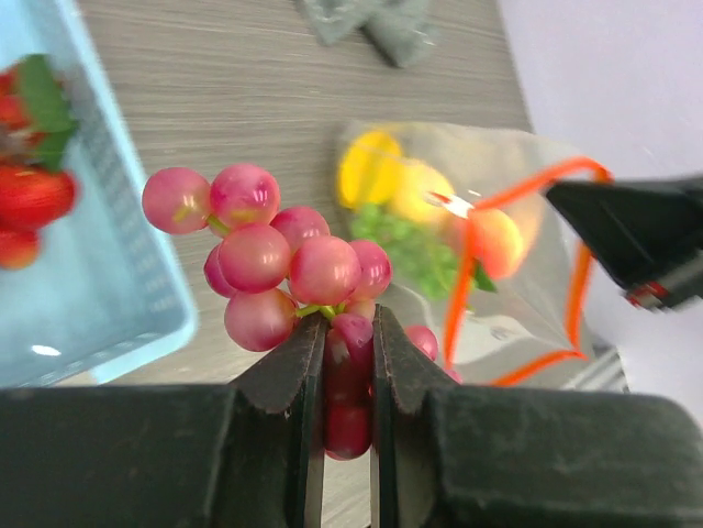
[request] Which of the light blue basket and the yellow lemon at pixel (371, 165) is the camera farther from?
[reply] The yellow lemon
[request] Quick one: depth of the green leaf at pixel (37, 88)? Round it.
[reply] About 0.23 m
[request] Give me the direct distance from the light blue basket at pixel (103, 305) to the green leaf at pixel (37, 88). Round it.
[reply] About 0.15 m
